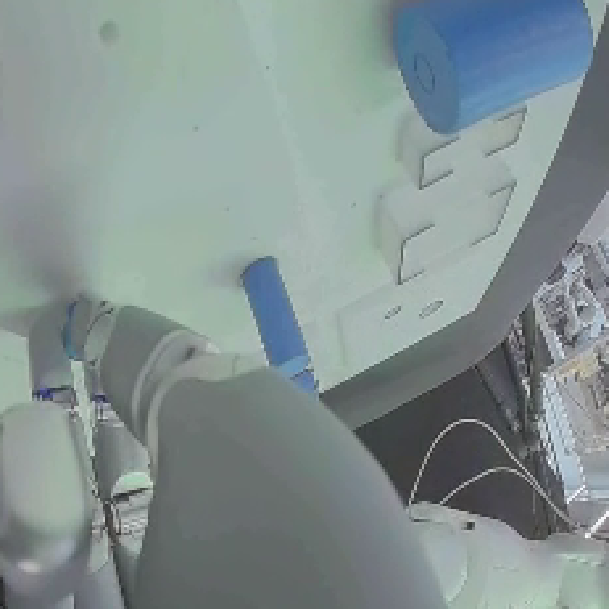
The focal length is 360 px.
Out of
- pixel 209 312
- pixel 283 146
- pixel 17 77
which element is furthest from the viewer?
pixel 209 312

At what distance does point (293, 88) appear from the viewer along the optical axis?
11.0 cm

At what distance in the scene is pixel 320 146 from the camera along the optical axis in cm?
13.2

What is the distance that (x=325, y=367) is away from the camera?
0.314 m

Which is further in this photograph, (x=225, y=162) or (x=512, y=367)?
(x=512, y=367)

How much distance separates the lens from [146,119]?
3.60 inches

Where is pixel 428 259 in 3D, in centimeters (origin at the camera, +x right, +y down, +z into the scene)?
(6.7, -2.1, 19.6)

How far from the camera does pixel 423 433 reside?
74.7 centimetres

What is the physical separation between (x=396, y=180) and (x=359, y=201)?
19 mm

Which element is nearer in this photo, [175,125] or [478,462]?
[175,125]

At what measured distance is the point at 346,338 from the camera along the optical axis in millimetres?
279

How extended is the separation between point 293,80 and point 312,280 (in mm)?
102

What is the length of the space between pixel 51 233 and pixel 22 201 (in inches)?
0.57

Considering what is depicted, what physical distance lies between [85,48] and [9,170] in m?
0.034

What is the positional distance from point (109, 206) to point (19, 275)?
38 mm

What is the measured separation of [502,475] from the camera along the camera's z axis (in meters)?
0.717

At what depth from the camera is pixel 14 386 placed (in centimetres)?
14.0

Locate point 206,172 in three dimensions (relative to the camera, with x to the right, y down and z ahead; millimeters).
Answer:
(-30, -36, 115)

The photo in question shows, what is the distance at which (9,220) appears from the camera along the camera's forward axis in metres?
0.083

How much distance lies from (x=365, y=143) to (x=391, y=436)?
68.0 cm

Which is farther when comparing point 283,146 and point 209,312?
point 209,312

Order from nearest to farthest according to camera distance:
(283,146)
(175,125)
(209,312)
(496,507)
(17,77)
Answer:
1. (17,77)
2. (175,125)
3. (283,146)
4. (209,312)
5. (496,507)

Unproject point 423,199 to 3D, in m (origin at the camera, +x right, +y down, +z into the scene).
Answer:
(0.053, -0.039, 0.161)
